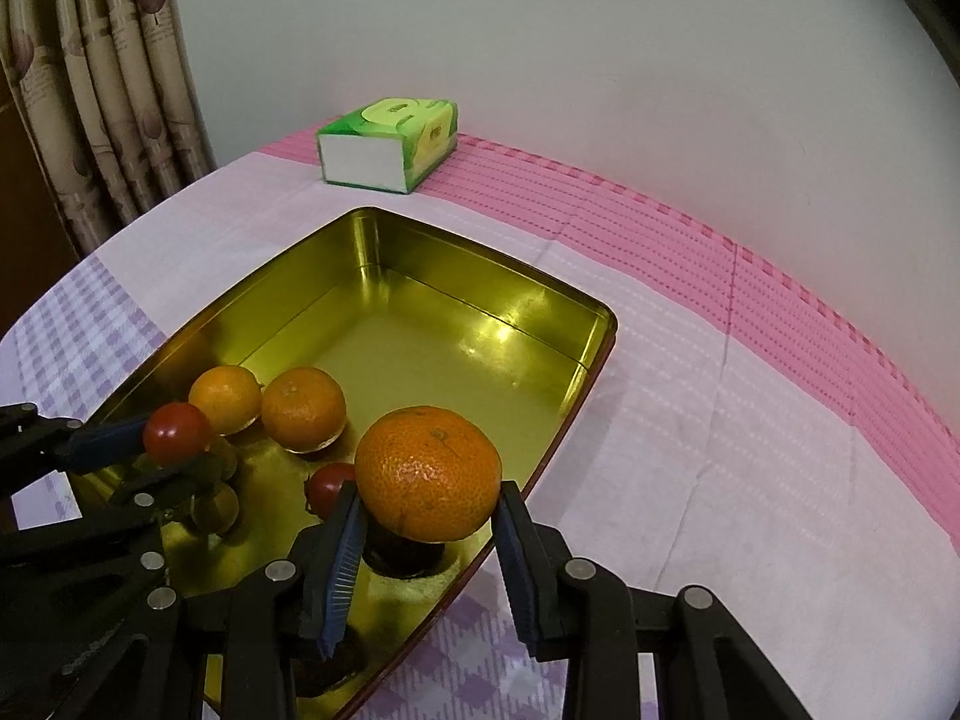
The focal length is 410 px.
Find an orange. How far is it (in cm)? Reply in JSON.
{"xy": [428, 469], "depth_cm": 10.2}
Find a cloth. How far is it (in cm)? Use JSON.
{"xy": [748, 451], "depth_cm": 18.8}
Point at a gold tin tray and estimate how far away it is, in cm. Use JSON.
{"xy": [410, 313], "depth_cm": 24.9}
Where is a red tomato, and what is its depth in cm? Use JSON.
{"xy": [178, 433], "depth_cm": 14.2}
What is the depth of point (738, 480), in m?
0.178
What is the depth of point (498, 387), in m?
0.216
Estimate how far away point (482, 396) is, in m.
0.213
